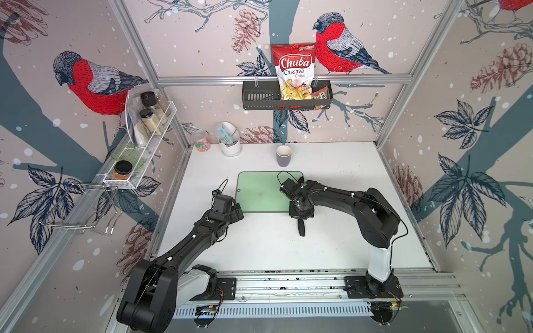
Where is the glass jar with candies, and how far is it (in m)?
(201, 139), 1.148 m
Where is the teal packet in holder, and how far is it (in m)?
(227, 138), 1.061 m
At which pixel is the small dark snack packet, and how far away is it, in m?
(324, 93), 0.876 m
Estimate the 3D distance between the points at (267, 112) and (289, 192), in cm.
54.1
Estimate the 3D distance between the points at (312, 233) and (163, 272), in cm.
60.0
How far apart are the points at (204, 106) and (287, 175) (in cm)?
60.4
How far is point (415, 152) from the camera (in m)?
0.94
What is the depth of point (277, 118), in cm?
115.8
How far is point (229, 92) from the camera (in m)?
1.03
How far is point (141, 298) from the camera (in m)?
0.40
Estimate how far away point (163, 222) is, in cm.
94.2
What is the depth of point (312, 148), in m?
1.22
